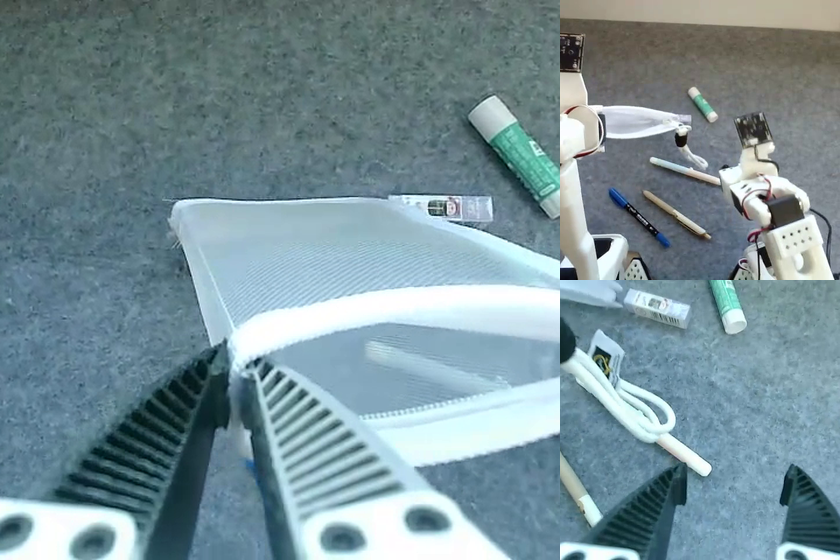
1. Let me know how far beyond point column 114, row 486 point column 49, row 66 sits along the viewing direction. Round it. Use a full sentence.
Subtracting the depth of point column 114, row 486 from that of point column 49, row 66 gives 32cm.
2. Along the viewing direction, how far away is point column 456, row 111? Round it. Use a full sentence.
Point column 456, row 111 is at a depth of 39cm.
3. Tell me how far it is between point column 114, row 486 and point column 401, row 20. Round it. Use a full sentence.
Measured in 3D, the distance from point column 114, row 486 to point column 401, row 20 is 42cm.
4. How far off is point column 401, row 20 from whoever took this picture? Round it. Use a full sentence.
The z-distance from the camera to point column 401, row 20 is 41cm.
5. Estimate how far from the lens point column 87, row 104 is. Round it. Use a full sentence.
The image puts point column 87, row 104 at a depth of 39cm.
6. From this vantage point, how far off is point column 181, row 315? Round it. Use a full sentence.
The distance between the camera and point column 181, row 315 comes out to 34cm.
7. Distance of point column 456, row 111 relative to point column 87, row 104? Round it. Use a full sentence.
Between point column 87, row 104 and point column 456, row 111, the distance is 27cm.
